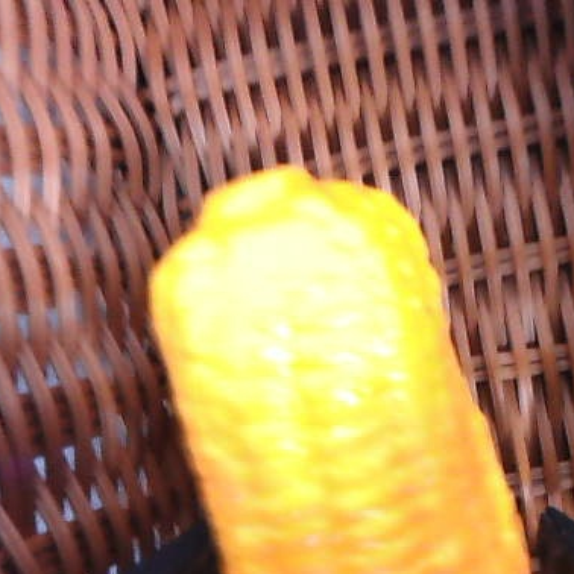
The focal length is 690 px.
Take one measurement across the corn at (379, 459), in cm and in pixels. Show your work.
Actual span ≈ 4.5 cm
Opposite edges: (206, 512), (488, 427)
Span in the image = √((488 - 206)² + (512 - 427)²) = 295 px
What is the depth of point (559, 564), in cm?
10.7
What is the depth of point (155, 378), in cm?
13.1
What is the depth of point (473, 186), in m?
0.14
